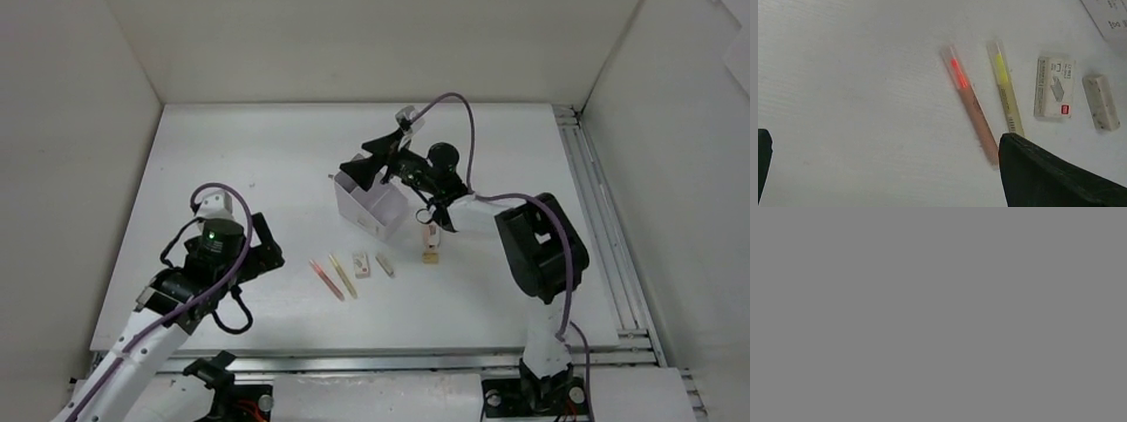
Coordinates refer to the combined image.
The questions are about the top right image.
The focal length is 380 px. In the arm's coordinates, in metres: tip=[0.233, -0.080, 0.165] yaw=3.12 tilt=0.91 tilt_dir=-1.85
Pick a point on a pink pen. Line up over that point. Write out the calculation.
Pink pen: at (970, 104)
Where the gripper would land: (828, 115)
Offset right in the image ≈ 0.118 m
Offset up in the image ≈ 0.008 m
Image right, in the arm's axes = (cos(yaw), sin(yaw)) = (cos(3.12), sin(3.12)) = (-1.000, 0.022)
Image up, in the arm's axes = (-sin(yaw), cos(yaw)) = (-0.022, -1.000)
Move = offset right × image right + offset up × image up = 0.118 × (-1.000, 0.022) + 0.008 × (-0.022, -1.000) = (-0.118, -0.005) m
Target = tip + move = (0.233, -0.080) + (-0.118, -0.005) = (0.115, -0.085) m
Distance to move = √((-0.118)² + (-0.005)²) = 0.118 m
Already lined up (within 0.02 m)? 0.118 ≥ 0.02, so no
